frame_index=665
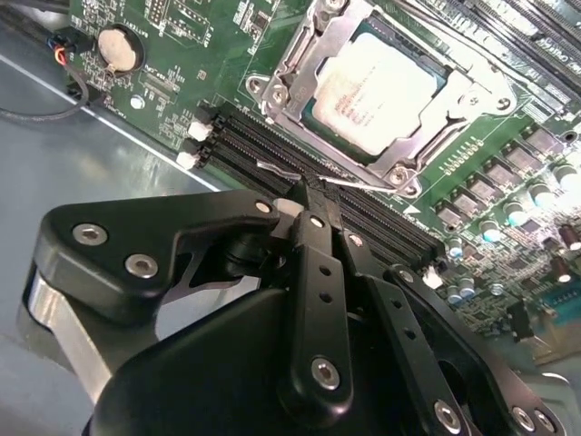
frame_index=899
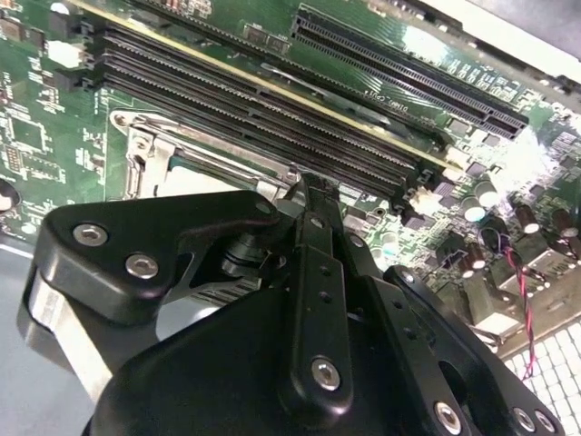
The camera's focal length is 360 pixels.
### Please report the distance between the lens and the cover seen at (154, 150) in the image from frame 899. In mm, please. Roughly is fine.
Approx. 161 mm.

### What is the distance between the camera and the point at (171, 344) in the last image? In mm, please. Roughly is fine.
Approx. 62 mm.

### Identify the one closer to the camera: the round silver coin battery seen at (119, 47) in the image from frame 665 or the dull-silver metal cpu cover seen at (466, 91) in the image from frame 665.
The dull-silver metal cpu cover.

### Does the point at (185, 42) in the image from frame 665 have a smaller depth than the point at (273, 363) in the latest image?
No.

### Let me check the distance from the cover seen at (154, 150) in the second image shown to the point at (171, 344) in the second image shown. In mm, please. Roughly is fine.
Approx. 118 mm.

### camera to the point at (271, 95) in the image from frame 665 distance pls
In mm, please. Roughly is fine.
Approx. 167 mm.

